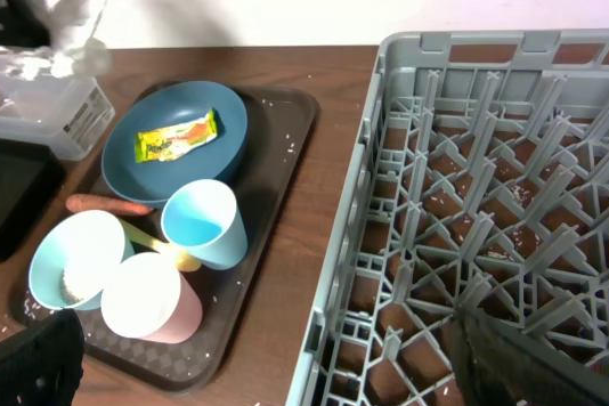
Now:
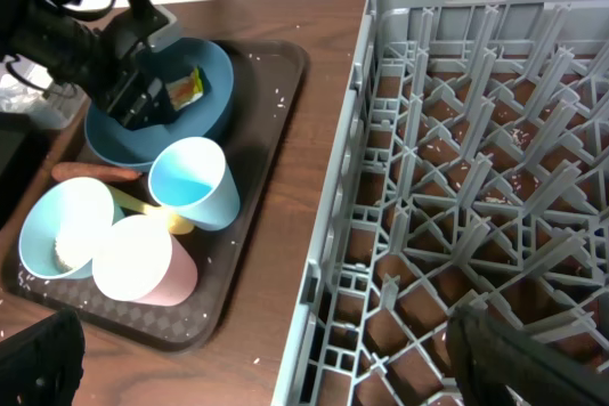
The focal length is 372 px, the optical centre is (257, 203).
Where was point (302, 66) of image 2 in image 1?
[313, 114]
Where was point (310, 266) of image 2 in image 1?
[315, 314]
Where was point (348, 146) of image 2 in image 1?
[355, 196]
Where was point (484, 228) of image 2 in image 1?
[485, 286]
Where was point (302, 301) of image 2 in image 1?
[307, 349]
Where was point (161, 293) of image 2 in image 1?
[165, 331]
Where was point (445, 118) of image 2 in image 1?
[449, 172]
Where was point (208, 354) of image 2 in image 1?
[208, 395]
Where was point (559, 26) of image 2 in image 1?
[557, 93]
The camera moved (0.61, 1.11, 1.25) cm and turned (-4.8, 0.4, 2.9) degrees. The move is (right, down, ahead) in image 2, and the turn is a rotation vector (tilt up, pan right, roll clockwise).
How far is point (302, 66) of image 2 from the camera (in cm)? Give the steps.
In image 1: (313, 114)
Lens distortion: small
Without the rotation = (313, 114) rotated by (4.8, -0.4, -2.9) degrees = (306, 78)
Disparity in y = 78 - 66 = 12 px
Pixels from centre = 78 - 203 = -125 px
Depth = (focal length * move down - pixels from centre * move ahead) / disparity = (372 * 1.11 - (-125) * 1.25) / 12 = (412.92 - (-156.25)) / 12 = 569.17 / 12 = 47.4 cm
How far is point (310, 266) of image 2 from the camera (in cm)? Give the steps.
In image 1: (315, 314)
Lens distortion: small
Without the rotation = (315, 314) rotated by (4.8, -0.4, -2.9) degrees = (316, 278)
Disparity in y = 278 - 266 = 12 px
Pixels from centre = 278 - 203 = 75 px
Depth = (focal length * move down - pixels from centre * move ahead) / disparity = (372 * 1.11 - 75 * 1.25) / 12 = (412.92 - 93.75) / 12 = 319.17 / 12 = 26.6 cm
